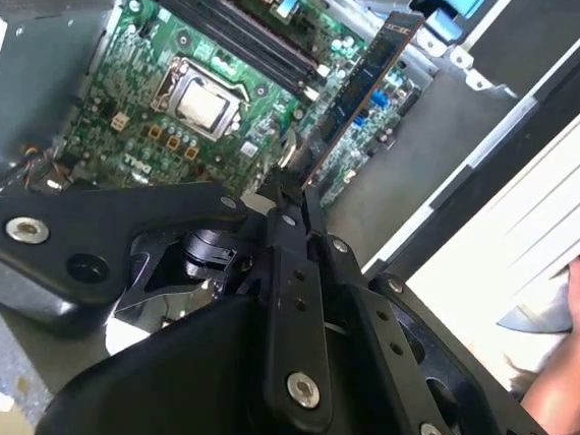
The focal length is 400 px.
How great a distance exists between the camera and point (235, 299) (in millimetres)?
86

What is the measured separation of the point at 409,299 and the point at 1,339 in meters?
0.094

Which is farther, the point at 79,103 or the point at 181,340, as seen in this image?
the point at 79,103

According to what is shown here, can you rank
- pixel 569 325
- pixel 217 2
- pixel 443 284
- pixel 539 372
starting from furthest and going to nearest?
pixel 539 372
pixel 569 325
pixel 443 284
pixel 217 2

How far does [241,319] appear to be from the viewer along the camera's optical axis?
8.1cm

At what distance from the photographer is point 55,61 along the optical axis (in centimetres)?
26.5

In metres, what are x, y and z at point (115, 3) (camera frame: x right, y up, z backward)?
(-0.141, 0.174, -0.316)

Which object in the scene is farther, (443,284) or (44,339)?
(443,284)

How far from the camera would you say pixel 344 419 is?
0.069 meters

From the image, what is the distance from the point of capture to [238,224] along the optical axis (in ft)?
0.360

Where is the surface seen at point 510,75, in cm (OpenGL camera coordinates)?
(12.1, 7.8, -22.1)

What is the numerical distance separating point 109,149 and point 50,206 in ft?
1.064

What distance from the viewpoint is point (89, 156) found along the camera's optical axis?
368 millimetres

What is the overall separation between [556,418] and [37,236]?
3.003 ft

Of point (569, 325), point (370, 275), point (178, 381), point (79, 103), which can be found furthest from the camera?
point (569, 325)

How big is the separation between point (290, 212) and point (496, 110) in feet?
0.595

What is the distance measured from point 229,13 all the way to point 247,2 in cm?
1.7

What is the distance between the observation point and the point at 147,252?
9.0 centimetres

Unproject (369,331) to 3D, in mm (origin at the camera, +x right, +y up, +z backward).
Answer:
(16, -24, -84)

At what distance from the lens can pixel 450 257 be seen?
0.475 m

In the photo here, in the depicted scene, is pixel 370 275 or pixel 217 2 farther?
pixel 217 2

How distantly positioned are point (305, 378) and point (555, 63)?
21.7 centimetres

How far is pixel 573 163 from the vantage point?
0.426 m
